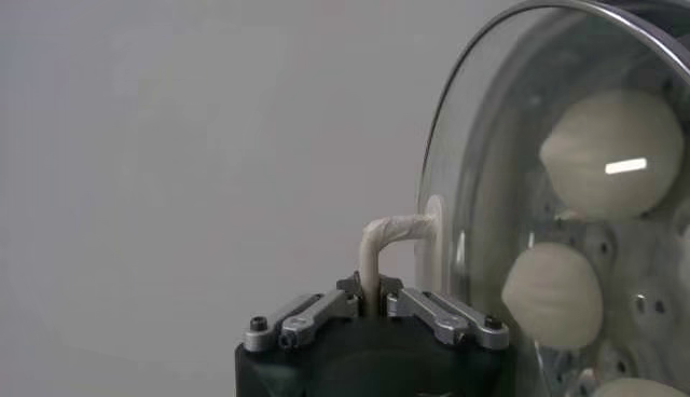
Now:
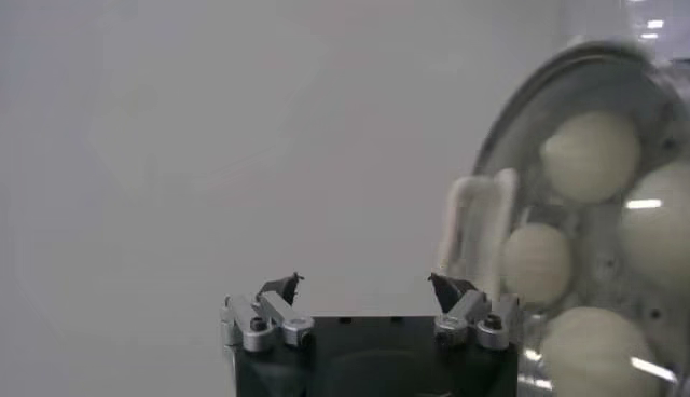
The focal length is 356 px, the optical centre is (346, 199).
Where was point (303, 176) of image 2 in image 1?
[269, 205]
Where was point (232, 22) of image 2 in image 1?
[161, 44]
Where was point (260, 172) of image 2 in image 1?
[219, 209]
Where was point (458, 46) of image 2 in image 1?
[426, 22]
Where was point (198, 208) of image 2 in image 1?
[156, 264]
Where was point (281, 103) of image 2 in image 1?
[231, 126]
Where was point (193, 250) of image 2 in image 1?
[158, 313]
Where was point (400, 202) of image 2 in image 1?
[385, 215]
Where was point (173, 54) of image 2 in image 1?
[100, 93]
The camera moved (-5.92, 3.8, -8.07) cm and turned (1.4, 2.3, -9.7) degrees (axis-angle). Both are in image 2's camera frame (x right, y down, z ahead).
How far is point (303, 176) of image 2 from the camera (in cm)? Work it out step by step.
Match in image 1: (269, 205)
Lens distortion: small
Corrected for the turn = (269, 205) rotated by (-1.4, -2.3, 9.7) degrees = (253, 199)
Shift in x = 253 - 303 = -50 px
Pixels from centre = 253 - 346 = -93 px
Depth = (focal length * move right - pixels from centre * move ahead) / shift = (356 * (-5.92) - (-93) * (-8.07)) / (-50) = (-2107.52 - 750.51) / (-50) = -2858.03 / (-50) = 57.2 cm
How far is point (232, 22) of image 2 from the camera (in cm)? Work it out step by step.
Match in image 1: (161, 44)
Lens distortion: small
Corrected for the turn = (161, 44) rotated by (-1.4, -2.3, 9.7) degrees = (173, 21)
Shift in x = 173 - 232 = -59 px
Pixels from centre = 173 - 346 = -173 px
Depth = (focal length * move right - pixels from centre * move ahead) / shift = (356 * (-5.92) - (-173) * (-8.07)) / (-59) = (-2107.52 - 1396.11) / (-59) = -3503.63 / (-59) = 59.4 cm
